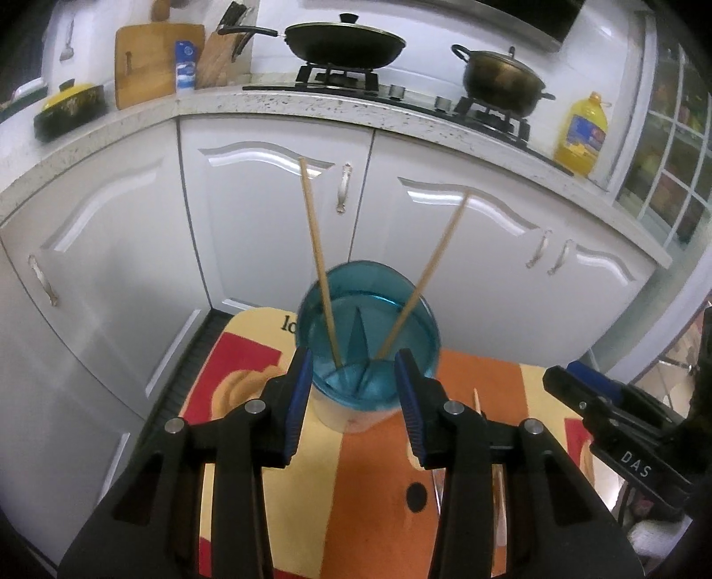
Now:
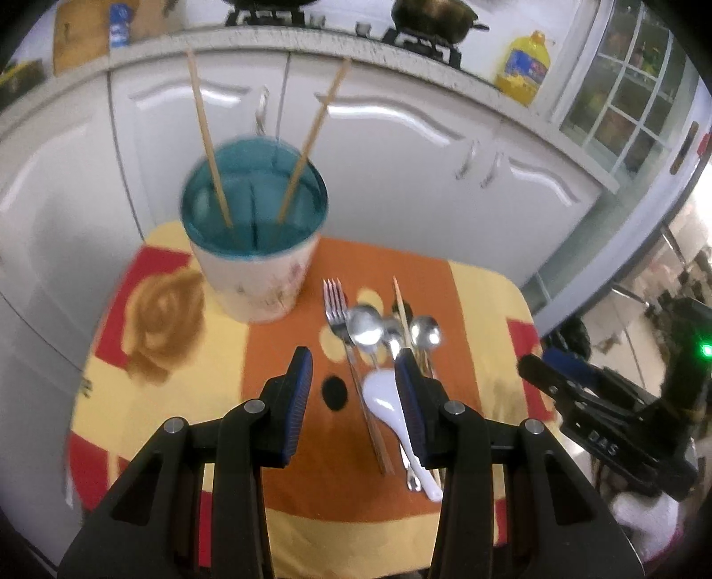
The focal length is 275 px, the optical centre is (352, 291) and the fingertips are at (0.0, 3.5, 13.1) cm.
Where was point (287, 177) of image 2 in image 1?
[398, 306]
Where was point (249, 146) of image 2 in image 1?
[359, 269]
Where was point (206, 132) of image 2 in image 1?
[318, 250]
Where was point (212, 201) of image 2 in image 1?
[318, 322]
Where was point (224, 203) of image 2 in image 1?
[333, 332]
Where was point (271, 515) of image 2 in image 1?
out of view
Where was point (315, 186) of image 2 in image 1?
[426, 321]
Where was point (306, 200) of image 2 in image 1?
[415, 332]
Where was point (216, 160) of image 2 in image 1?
[328, 284]
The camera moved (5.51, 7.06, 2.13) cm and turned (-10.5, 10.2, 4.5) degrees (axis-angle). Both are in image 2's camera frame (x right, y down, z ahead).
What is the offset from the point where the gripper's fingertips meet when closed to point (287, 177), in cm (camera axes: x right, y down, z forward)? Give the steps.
Same point in image 1: (398, 306)
Lens distortion: too large to triangulate
Estimated depth: about 23.5 cm
Right of the camera: about -6.0 cm
Down from the camera: about -10.7 cm
From the fingertips = (right, down, depth) - fingertips = (-6.0, -10.7, 23.5) - (0.0, 3.5, 13.1) = (-6.0, -14.2, 10.4) cm
Would the fingertips close on that exact spot? no
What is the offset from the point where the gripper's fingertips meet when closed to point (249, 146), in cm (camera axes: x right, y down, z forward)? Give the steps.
Same point in image 1: (359, 269)
Lens distortion: too large to triangulate
Estimated depth: about 21.3 cm
Right of the camera: about -9.3 cm
Down from the camera: about -13.3 cm
From the fingertips = (right, down, depth) - fingertips = (-9.3, -13.3, 21.3) - (0.0, 3.5, 13.1) = (-9.3, -16.8, 8.2) cm
Would the fingertips close on that exact spot? no
